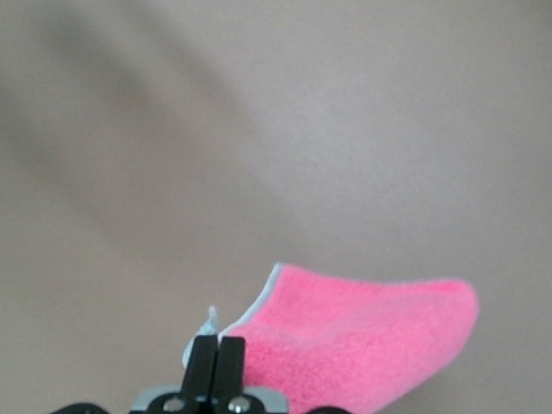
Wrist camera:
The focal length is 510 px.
Say how far the spot at pixel (x=313, y=26) is from the towel at pixel (x=364, y=342).
a) 10.3cm b) 28.4cm c) 47.2cm d) 17.1cm
c
Estimate the true distance between the spot at pixel (x=421, y=34) and the spot at pixel (x=49, y=185).
a) 87.6cm b) 46.9cm
b
Estimate how far from the lens the towel at pixel (x=364, y=342) is.
a) 11.8cm b) 19.3cm
b
how far the spot at pixel (x=239, y=394) from the spot at pixel (x=496, y=209)
a) 29.2cm b) 17.6cm c) 80.7cm d) 48.5cm
d
Find the depth of the spot at pixel (x=104, y=246).
a) 58.0cm b) 86.1cm
a
Depth to the spot at pixel (x=175, y=216), please.
a) 57.6cm b) 30.0cm c) 110.3cm
a
